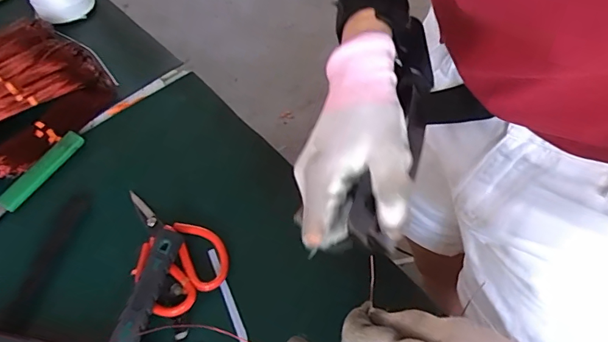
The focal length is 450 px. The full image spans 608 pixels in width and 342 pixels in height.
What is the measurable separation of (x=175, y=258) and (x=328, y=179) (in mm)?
255

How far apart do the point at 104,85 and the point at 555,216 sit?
577 millimetres

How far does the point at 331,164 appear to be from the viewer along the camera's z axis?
285 mm

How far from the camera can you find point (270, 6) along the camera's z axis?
2.06 metres

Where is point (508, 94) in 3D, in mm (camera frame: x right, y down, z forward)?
(140, -52, 303)

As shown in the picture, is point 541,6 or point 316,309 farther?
point 316,309

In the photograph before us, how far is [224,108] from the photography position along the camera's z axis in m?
0.60

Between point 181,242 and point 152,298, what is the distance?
64mm

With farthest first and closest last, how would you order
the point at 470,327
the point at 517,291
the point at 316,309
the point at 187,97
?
1. the point at 187,97
2. the point at 316,309
3. the point at 517,291
4. the point at 470,327

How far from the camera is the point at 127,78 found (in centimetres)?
65.8

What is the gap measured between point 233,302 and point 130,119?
292mm

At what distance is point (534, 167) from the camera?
0.34 m

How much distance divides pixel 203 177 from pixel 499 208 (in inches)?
12.98

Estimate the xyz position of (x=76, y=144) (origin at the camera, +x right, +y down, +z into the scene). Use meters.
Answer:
(-0.287, -0.034, 0.578)

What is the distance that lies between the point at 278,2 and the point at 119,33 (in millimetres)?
1493

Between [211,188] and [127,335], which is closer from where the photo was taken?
[127,335]

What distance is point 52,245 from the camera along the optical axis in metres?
0.51

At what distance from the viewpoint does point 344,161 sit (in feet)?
0.93

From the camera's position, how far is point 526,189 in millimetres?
368

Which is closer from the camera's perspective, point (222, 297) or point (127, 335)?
point (127, 335)

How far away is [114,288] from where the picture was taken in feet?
1.54

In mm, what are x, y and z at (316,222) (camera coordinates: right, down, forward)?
(8, 32, 278)

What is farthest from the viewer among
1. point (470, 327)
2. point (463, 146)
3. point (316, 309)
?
point (316, 309)
